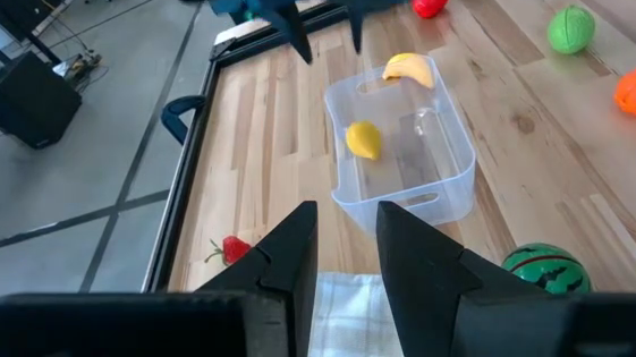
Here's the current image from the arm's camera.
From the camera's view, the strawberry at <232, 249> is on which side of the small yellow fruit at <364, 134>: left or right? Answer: Left.
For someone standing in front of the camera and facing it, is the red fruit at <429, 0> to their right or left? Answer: Left.
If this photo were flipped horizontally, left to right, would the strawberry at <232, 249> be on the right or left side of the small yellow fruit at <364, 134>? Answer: Right.
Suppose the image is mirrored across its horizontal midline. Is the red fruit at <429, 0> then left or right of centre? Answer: Right.
